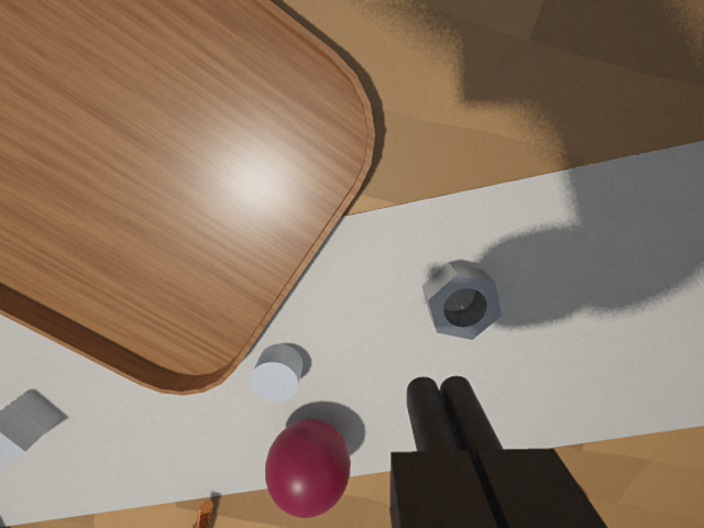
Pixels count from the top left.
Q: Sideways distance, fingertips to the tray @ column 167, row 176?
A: 138 mm to the left.
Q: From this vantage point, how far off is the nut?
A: 213 mm.
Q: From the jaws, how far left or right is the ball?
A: 62 mm to the left.
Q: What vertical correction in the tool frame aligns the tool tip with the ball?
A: 85 mm down.
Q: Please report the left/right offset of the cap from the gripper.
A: 81 mm to the left.
